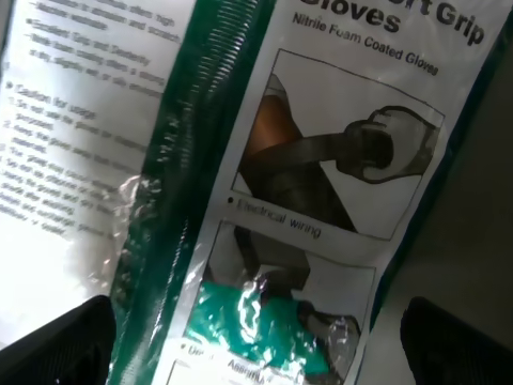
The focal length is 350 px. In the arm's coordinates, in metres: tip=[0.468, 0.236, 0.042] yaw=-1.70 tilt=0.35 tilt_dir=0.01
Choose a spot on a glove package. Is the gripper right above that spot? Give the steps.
Glove package: at (317, 183)
Going straight down, the gripper lands at: (253, 310)
Error right in the picture ≈ 0.017 m
Error up in the picture ≈ 0.037 m
Picture right, in the arm's axes = (cos(yaw), sin(yaw)) = (cos(-1.70), sin(-1.70)) = (-0.129, -0.992)
Picture up, in the arm's axes = (-sin(yaw), cos(yaw)) = (0.992, -0.129)
Move = error right * picture right + error up * picture up = 0.017 * (-0.129, -0.992) + 0.037 * (0.992, -0.129) = (0.035, -0.022) m
Goal = tip + move = (0.468, 0.236) + (0.035, -0.022) = (0.503, 0.214) m
Distance to move = sqrt(0.035^2 + (-0.022)^2) = 0.041 m
Lined up (within 0.02 m)? 0.041 >= 0.02, so no
